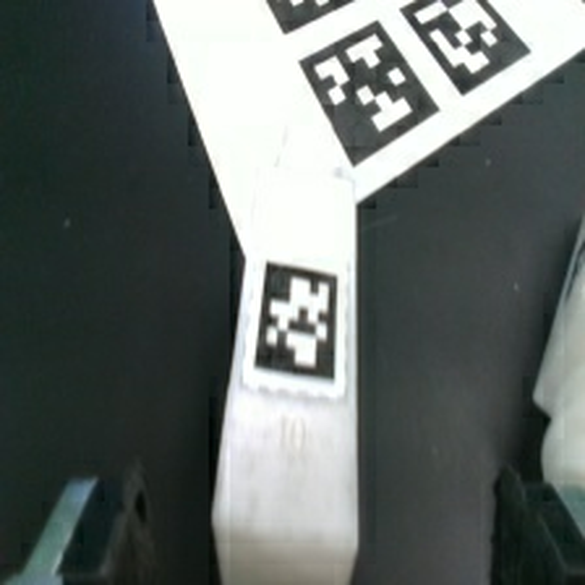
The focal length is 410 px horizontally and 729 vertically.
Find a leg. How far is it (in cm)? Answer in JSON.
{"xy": [293, 366], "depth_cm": 9.7}
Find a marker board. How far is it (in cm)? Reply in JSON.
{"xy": [262, 66], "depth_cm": 19.4}
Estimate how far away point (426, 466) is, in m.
0.123
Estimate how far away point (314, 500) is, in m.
0.085
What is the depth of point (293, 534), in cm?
8.3
